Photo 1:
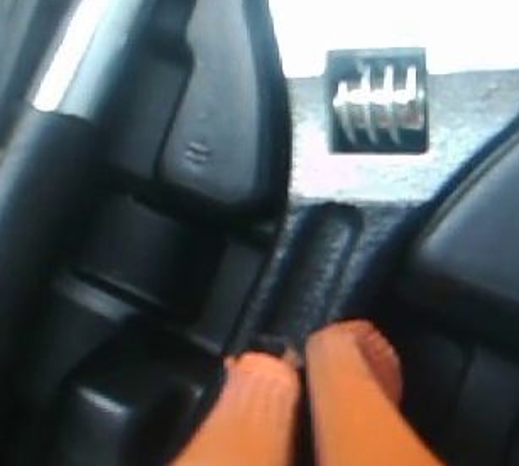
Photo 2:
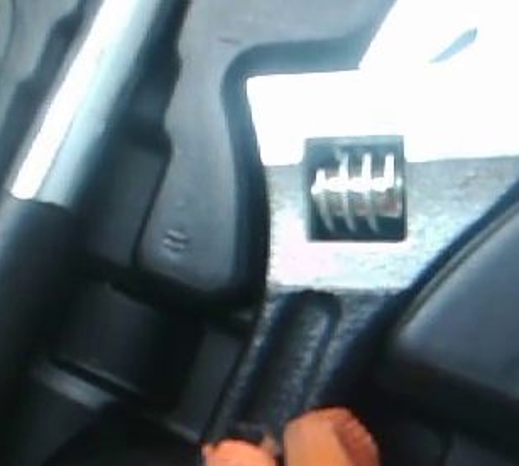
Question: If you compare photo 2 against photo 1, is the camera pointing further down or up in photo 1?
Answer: down

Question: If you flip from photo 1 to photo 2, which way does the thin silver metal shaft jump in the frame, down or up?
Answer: down

